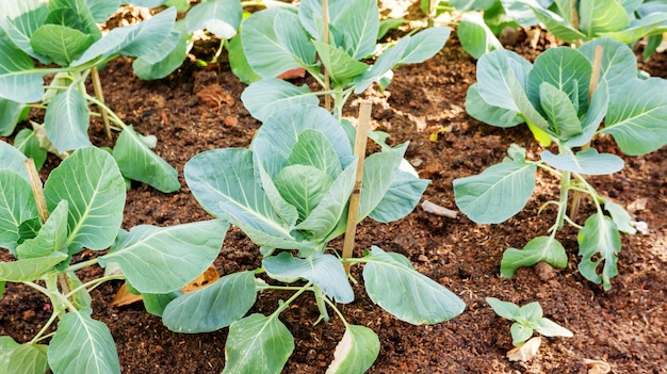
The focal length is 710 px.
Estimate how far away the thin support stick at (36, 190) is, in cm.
177.1
